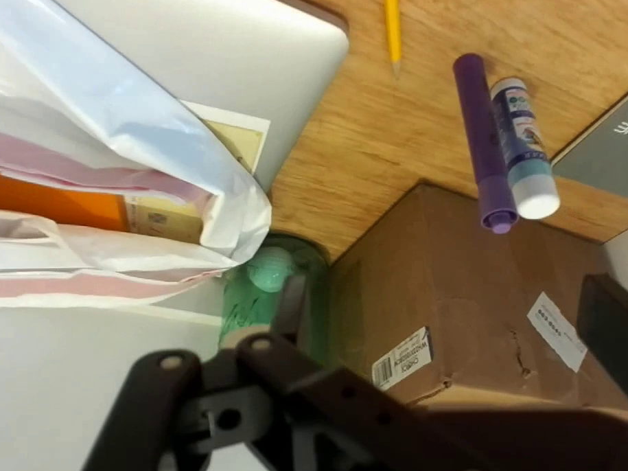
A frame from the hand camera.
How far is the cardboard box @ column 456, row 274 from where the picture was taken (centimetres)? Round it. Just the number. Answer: 36
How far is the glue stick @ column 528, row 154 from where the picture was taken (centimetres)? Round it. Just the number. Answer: 28
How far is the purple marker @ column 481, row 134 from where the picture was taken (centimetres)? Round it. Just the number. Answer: 26
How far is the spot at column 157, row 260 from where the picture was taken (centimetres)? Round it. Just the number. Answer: 38
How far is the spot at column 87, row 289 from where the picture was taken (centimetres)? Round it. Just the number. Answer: 41
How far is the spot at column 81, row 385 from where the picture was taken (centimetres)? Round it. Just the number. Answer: 44
